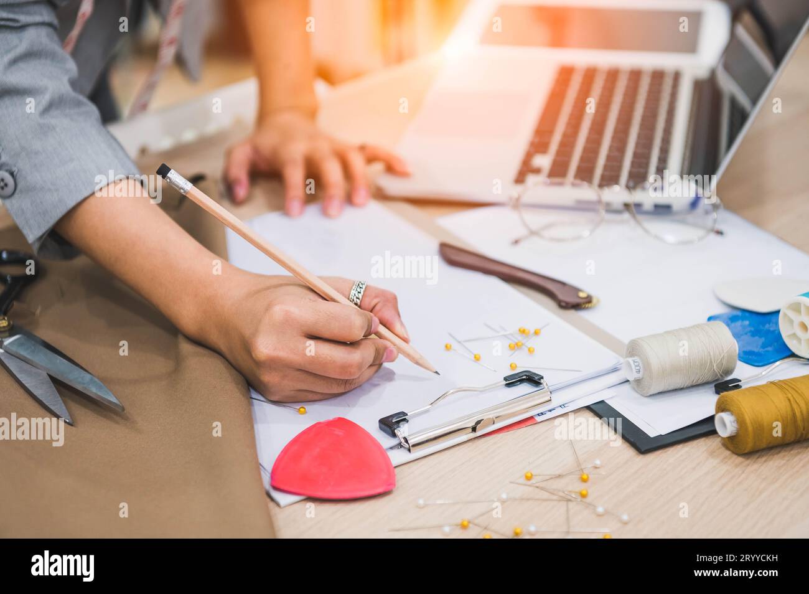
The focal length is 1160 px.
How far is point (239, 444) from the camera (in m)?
0.52
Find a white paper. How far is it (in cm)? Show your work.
Location: (425, 323)
Edge pixels: (231, 258), (619, 381)
Size in the image = √((619 - 231)² + (381 - 258)²) = 407 px
Actual size ≈ 22.2 cm
Depth = focal length × actual size / size in the image = 1160 × 22.2 / 407 = 63.3 cm
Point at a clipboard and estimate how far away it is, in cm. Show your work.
Location: (648, 441)
Edge pixels: (587, 407), (714, 433)
Size in the image = √((714 - 587)² + (433 - 407)²) = 130 px
Actual size ≈ 6.1 cm
Depth = focal length × actual size / size in the image = 1160 × 6.1 / 130 = 54.4 cm
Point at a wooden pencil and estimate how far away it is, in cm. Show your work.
Location: (283, 258)
Edge pixels: (159, 168), (439, 375)
Size in the image = √((439 - 159)² + (375 - 168)²) = 348 px
Actual size ≈ 17.0 cm
Depth = focal length × actual size / size in the image = 1160 × 17.0 / 348 = 56.7 cm
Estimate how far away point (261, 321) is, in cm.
55.8
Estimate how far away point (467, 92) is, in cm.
86.5
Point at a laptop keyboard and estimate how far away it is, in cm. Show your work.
Location: (603, 126)
Edge pixels: (523, 159), (676, 96)
Size in the image = √((676 - 523)² + (159 - 96)²) = 165 px
Actual size ≈ 11.5 cm
Depth = focal length × actual size / size in the image = 1160 × 11.5 / 165 = 80.8 cm
